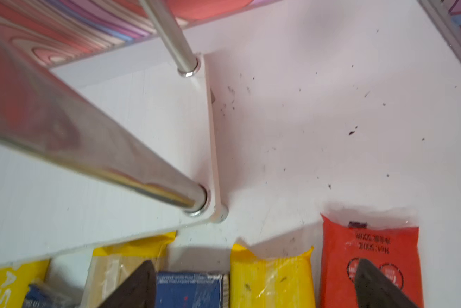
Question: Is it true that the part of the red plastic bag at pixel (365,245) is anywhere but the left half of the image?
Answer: yes

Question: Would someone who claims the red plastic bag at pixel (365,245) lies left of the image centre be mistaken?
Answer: yes

